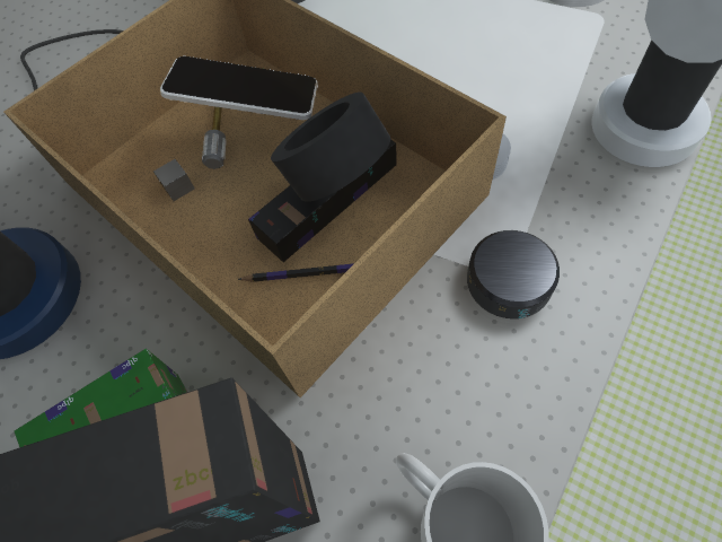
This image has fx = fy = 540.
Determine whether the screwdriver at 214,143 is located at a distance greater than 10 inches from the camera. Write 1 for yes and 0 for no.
1
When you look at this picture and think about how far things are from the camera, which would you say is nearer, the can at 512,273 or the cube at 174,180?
can
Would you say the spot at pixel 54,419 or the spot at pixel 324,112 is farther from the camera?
spot at pixel 324,112
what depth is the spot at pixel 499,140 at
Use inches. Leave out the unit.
20.3
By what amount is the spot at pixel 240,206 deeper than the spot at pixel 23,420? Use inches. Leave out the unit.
3.9
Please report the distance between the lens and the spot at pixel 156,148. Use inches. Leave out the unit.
26.1
